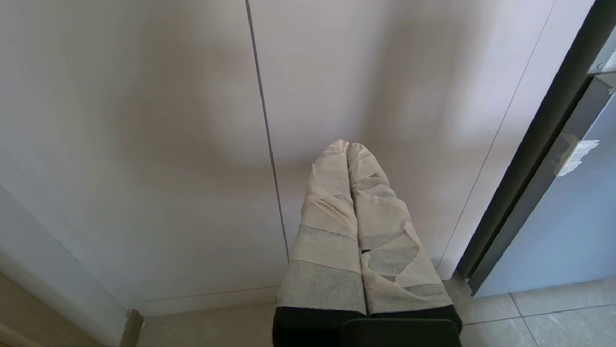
**From the camera, how far is the surface at (x=594, y=307) (centimeters)?**
108.8

**The surface at (x=269, y=122) and the surface at (x=523, y=251): which is further from the camera?**
surface at (x=523, y=251)

**Camera-wise, the surface at (x=408, y=67) or the surface at (x=164, y=20), which is closer?**
surface at (x=164, y=20)

**So how much further back is the surface at (x=160, y=334) than the surface at (x=356, y=58), then (centimeters)?**
55.3

**Any idea how far the surface at (x=356, y=58) is from the surface at (x=408, y=67) (centimeters)?**
9.2

**Could you tell me how far apart the surface at (x=269, y=122) and the surface at (x=164, y=20) really are (centimeters)?**
22.1

**What is the Euclidean distance between the surface at (x=594, y=307) and the surface at (x=523, y=251) (centimeters)?**
45.5

